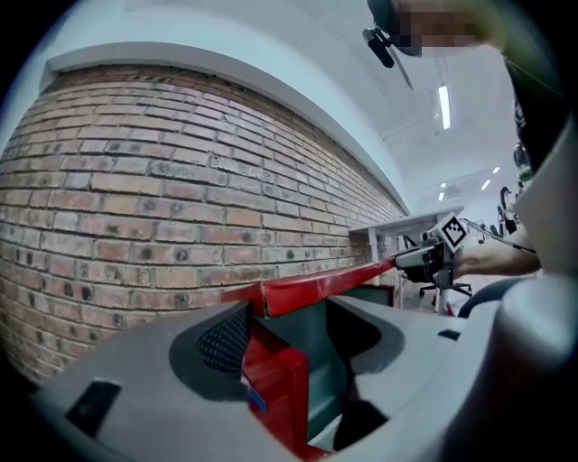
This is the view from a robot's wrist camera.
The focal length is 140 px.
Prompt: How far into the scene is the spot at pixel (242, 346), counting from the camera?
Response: Around 2.7 in.

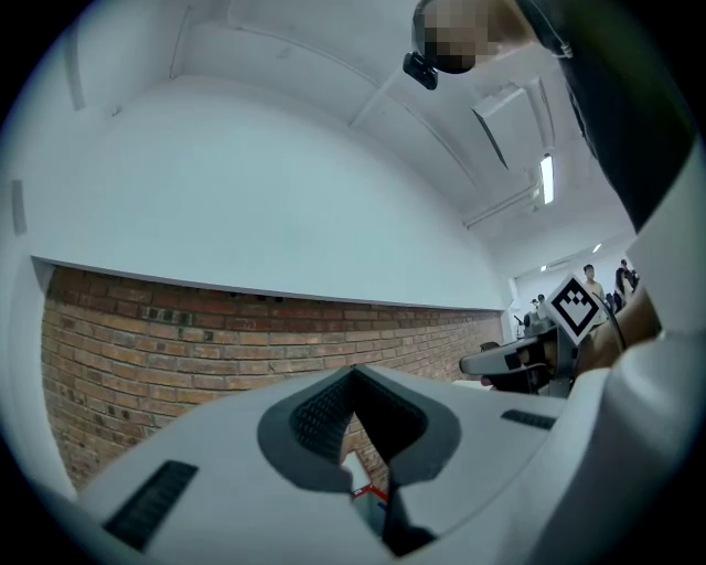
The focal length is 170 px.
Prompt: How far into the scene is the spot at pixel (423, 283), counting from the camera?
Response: Around 43.1 in.

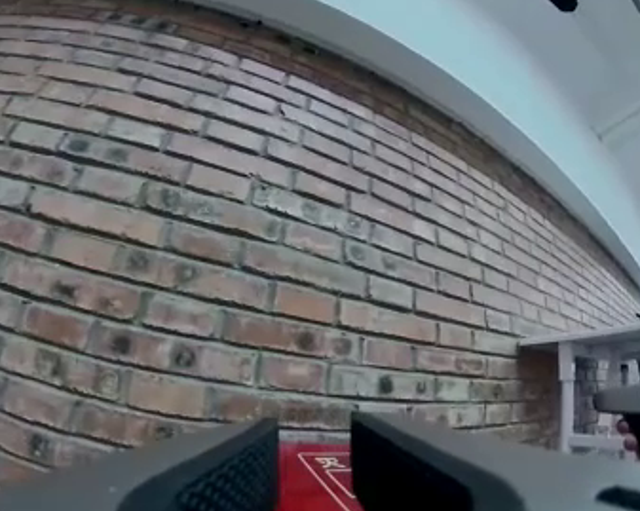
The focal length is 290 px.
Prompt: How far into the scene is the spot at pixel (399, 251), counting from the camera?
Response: Around 23.4 in.

